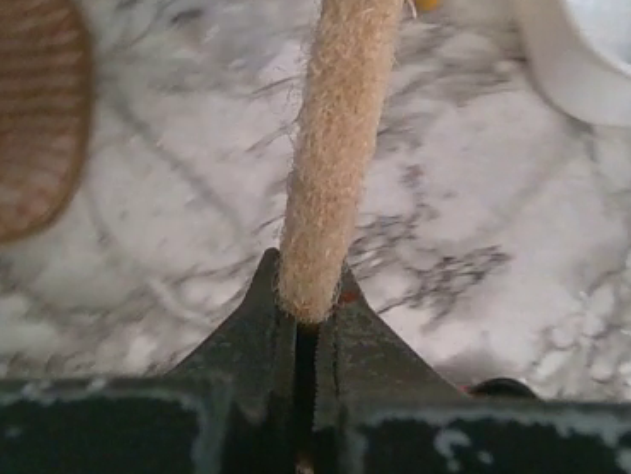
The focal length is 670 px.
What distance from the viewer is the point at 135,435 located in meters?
0.03

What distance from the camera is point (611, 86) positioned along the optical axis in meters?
0.38

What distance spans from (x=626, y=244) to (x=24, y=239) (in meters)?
0.33

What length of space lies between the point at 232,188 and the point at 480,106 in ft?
0.55

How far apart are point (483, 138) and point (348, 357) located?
0.34 meters

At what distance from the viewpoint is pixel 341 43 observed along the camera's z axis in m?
0.07

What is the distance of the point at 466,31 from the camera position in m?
0.44

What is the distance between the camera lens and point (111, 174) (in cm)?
33.7

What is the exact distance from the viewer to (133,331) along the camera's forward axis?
0.31 metres

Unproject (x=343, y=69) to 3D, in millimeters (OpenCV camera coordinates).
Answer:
(3, -19, 76)

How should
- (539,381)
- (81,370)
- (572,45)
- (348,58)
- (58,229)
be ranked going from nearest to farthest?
1. (348,58)
2. (81,370)
3. (58,229)
4. (539,381)
5. (572,45)

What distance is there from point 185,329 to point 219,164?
91 mm

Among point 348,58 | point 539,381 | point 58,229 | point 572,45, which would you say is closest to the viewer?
point 348,58

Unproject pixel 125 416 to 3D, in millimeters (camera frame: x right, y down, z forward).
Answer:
(-10, 9, 34)

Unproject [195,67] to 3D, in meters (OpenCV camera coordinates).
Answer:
(-0.069, -0.097, 0.375)

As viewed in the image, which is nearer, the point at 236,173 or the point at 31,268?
the point at 31,268

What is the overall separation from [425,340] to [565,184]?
140 millimetres

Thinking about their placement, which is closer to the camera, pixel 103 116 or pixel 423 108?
pixel 103 116

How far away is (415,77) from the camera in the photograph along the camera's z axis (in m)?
0.41

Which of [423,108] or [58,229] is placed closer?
[58,229]

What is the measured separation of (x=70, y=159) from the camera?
12.92 inches

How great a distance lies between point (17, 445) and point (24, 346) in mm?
285

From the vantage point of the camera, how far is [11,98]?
0.33 meters
